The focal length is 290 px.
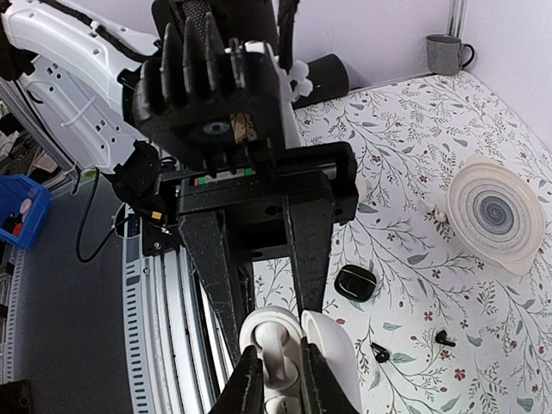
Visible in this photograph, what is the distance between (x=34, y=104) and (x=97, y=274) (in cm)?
39.3

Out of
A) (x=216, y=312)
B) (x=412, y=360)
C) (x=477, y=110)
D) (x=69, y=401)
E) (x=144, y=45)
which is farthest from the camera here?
(x=477, y=110)

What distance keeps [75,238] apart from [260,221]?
0.57m

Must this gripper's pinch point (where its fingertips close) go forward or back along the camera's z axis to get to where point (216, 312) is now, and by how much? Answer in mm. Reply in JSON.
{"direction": "forward", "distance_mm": 20}

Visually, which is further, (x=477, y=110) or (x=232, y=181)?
(x=477, y=110)

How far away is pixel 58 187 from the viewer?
2.058 feet

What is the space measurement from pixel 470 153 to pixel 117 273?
674 mm

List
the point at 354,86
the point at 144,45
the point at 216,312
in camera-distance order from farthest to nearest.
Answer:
the point at 354,86 → the point at 144,45 → the point at 216,312

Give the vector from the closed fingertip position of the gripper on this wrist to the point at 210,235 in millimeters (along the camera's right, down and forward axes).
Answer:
(-29, -40, 27)

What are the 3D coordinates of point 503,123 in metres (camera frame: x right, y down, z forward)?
(0.485, -0.175, 0.486)

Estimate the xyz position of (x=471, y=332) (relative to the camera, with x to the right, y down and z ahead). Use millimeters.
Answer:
(258, 169, 307)

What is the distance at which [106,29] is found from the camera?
0.645 ft

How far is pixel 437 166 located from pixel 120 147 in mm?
508

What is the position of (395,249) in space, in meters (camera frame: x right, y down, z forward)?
(0.170, 0.064, 0.397)

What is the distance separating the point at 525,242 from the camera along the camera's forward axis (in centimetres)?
34.0

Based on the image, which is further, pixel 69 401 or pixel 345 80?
pixel 345 80

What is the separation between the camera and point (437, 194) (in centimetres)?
43.0

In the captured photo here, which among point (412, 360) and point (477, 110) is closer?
point (412, 360)

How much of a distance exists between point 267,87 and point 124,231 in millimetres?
531

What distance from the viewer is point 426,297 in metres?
0.35

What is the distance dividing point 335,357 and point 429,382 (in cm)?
31.1

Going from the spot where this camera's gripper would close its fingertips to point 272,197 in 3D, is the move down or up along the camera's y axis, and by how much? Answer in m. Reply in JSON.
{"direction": "up", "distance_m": 0.056}

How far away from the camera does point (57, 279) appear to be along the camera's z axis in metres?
0.47

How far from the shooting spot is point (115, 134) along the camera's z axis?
1.170 ft

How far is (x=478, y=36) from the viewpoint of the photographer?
510mm

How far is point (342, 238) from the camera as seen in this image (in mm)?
422

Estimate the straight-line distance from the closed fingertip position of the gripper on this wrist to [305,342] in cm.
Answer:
1.0
